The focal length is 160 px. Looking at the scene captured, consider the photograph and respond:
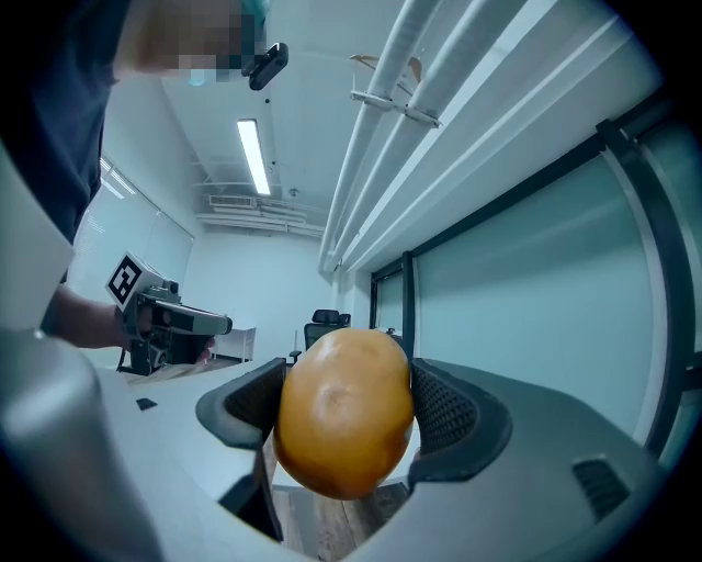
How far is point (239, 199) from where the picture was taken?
8.592 feet

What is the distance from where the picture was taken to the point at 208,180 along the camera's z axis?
2.415 meters

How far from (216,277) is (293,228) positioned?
1.934 metres

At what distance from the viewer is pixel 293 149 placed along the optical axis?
2.030 metres

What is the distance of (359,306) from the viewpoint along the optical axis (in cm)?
243.8

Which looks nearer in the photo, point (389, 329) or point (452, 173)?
point (452, 173)

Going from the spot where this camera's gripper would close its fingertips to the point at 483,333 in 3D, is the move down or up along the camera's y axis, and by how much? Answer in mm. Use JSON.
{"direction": "down", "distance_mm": 283}

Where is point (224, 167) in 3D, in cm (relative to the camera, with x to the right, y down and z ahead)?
(-227.4, -199.3, 221.7)

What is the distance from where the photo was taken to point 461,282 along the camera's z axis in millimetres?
1057

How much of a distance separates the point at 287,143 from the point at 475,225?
2551 millimetres

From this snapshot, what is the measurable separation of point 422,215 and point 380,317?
5.422ft

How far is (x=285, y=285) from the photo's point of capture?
10.933 feet

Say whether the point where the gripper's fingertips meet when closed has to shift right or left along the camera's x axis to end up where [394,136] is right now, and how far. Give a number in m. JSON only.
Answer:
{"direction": "right", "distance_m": 0.236}

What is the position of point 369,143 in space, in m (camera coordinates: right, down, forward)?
(0.099, -0.735, 0.755)

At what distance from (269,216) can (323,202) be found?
1.120 m

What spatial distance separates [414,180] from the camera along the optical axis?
1.006 meters

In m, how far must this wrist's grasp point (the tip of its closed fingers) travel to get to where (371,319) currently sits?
2.403

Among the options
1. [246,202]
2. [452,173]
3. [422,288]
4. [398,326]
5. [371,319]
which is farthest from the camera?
[246,202]

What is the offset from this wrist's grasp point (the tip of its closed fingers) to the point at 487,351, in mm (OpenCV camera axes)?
(818, 384, 666)

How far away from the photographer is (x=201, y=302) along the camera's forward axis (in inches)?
106.56

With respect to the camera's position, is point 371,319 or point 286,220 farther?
point 286,220

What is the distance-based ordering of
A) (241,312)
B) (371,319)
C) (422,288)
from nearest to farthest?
(422,288), (371,319), (241,312)

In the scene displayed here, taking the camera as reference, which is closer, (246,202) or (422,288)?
(422,288)

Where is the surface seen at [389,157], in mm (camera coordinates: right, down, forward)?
(228, -706, 833)

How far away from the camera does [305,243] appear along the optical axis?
143.99 inches

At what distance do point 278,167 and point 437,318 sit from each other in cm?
311.4

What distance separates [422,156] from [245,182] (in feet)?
9.255
